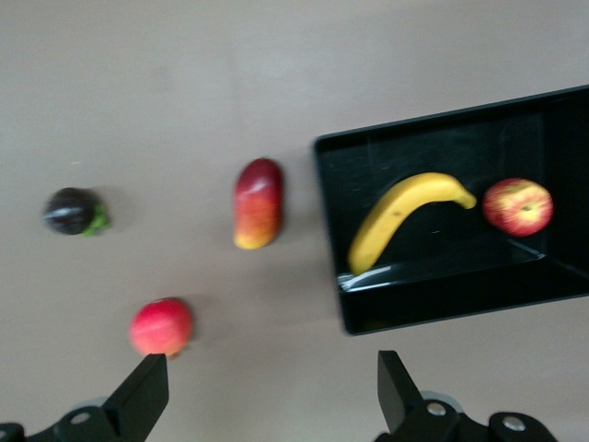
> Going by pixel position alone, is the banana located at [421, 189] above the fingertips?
Yes.
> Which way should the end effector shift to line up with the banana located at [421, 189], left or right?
Pretty sure it's right.
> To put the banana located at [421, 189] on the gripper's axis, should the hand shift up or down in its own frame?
Move the gripper up.
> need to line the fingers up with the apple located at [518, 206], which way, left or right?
I'd say right.
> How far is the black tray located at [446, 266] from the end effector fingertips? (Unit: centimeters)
42 centimeters, roughly.
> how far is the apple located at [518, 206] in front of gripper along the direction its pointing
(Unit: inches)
11 inches from the fingertips.
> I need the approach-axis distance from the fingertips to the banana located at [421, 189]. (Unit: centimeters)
Roughly 30 centimeters.
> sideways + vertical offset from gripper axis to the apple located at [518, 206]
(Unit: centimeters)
It's 28 centimeters right and 6 centimeters up in the gripper's frame.
